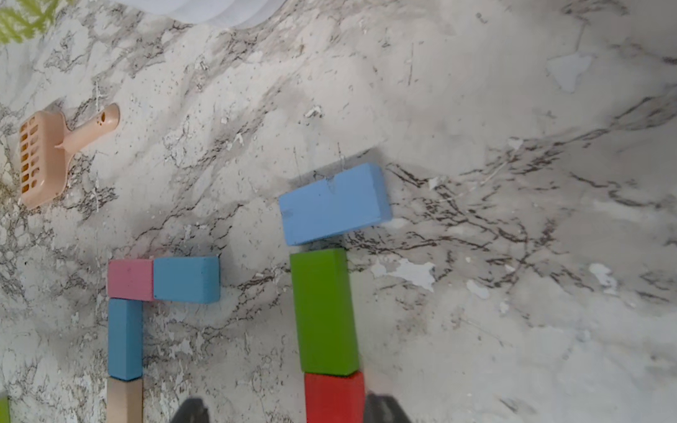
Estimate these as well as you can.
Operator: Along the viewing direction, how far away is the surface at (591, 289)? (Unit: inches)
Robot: 7.3 inches
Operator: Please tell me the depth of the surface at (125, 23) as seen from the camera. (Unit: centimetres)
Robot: 35.2 centimetres
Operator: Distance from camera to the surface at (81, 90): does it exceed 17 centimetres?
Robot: yep
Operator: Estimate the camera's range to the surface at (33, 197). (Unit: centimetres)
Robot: 39.1 centimetres
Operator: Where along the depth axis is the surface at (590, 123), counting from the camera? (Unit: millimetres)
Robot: 186 millimetres
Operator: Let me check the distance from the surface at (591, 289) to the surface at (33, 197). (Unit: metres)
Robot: 0.467 metres
